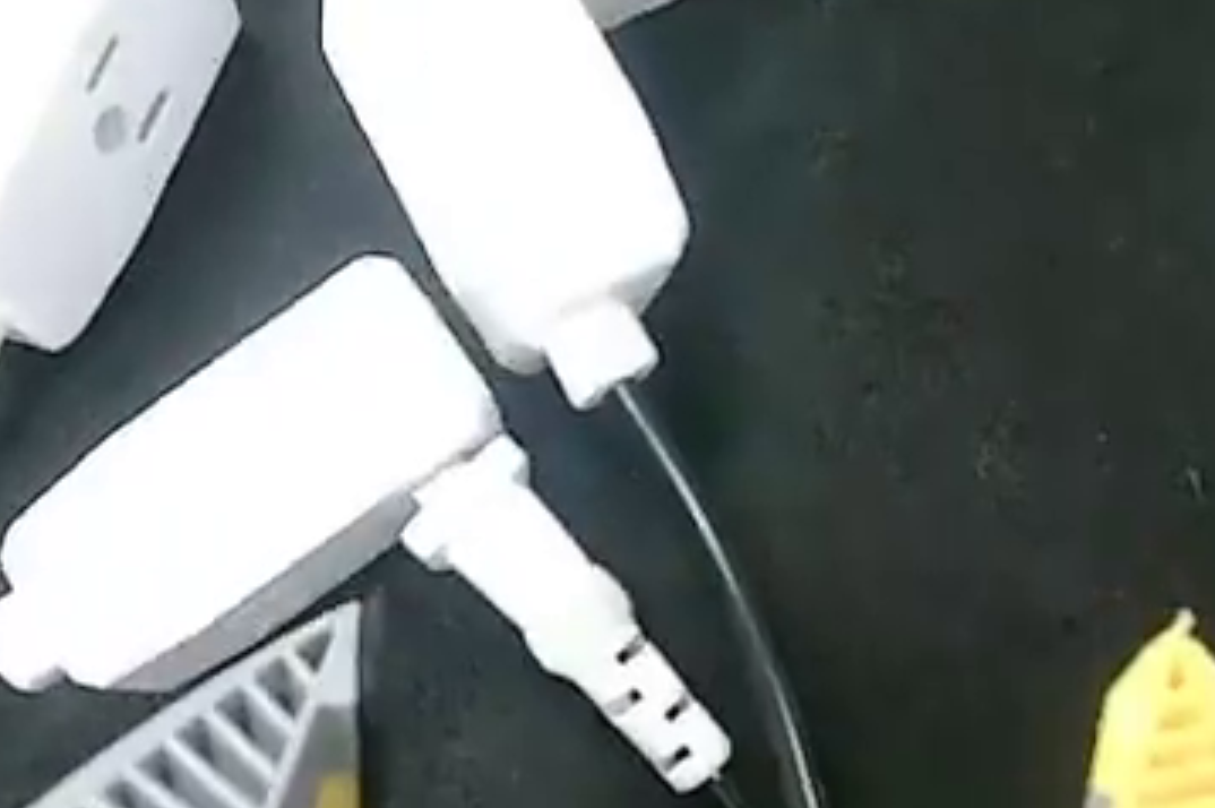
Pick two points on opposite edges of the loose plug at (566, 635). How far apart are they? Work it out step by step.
Physical size ≈ 3.9 cm
Edge pixels: (448, 479), (686, 793)
Size in pixels = √((686 − 448)² + (793 − 479)²) = 394 px
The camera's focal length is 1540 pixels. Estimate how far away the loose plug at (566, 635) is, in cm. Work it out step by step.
Depth = focal length × physical size / size in pixels = 1540 × 3.9 / 394 = 15.2 cm
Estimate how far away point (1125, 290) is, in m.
0.17
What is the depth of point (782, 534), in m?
0.17
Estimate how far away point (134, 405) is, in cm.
18.0
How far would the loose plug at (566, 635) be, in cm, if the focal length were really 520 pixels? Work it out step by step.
Depth = focal length × physical size / size in pixels = 520 × 3.9 / 394 = 5.1 cm
